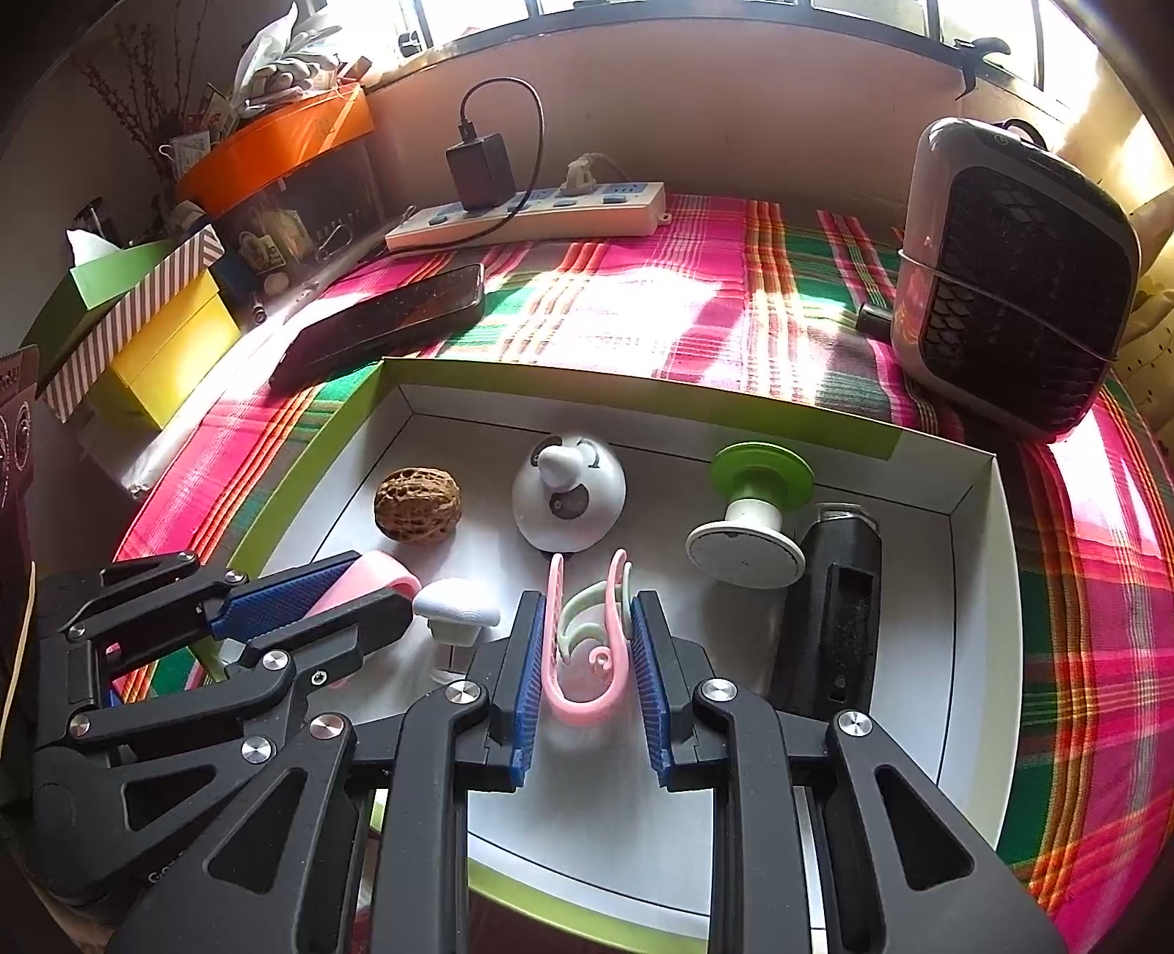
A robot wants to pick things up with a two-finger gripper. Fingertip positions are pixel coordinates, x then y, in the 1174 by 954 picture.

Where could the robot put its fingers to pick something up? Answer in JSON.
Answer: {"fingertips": [[508, 484], [648, 519]]}

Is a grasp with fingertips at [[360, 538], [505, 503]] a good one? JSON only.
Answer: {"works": true}

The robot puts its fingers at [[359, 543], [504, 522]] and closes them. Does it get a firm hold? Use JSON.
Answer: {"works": true}

